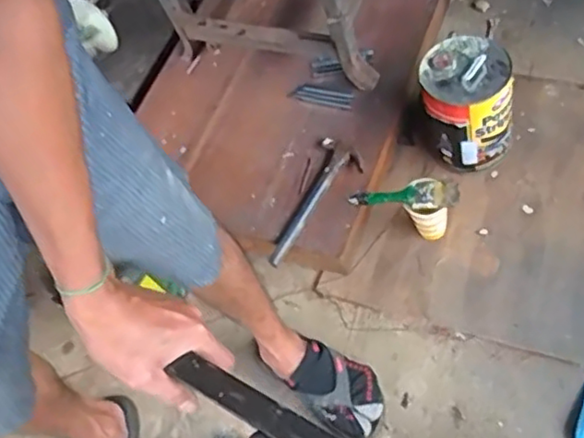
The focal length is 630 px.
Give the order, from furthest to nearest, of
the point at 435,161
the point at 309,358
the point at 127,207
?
the point at 435,161 > the point at 309,358 > the point at 127,207

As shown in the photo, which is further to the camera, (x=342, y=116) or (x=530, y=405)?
(x=342, y=116)

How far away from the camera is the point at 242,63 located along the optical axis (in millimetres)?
1450

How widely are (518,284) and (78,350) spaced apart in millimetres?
826

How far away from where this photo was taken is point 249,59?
1.45m

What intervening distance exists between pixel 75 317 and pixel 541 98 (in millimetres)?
1085

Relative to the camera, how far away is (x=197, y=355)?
54.6 cm

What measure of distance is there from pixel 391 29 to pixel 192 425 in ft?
3.02

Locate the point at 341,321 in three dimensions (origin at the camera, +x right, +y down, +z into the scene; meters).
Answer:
(0.096, 0.190, 1.167)

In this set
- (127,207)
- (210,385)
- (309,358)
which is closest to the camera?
(210,385)

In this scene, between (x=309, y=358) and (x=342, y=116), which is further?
(x=342, y=116)

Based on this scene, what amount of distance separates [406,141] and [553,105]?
1.052 ft

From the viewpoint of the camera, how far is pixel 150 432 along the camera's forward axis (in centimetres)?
114.3

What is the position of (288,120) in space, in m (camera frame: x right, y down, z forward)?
(-0.002, -0.206, 1.340)

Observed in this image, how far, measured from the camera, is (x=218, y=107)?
1425 mm

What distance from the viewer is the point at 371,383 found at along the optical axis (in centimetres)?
105.8

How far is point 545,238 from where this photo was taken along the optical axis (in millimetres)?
1104

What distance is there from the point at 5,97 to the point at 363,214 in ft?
2.71

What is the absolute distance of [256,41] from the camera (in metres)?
1.32

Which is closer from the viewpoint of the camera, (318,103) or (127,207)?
(127,207)

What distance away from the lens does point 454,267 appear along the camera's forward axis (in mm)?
1133

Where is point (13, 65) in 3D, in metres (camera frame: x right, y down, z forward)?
(-0.164, -0.093, 0.420)

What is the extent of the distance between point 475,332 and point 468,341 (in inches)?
0.82
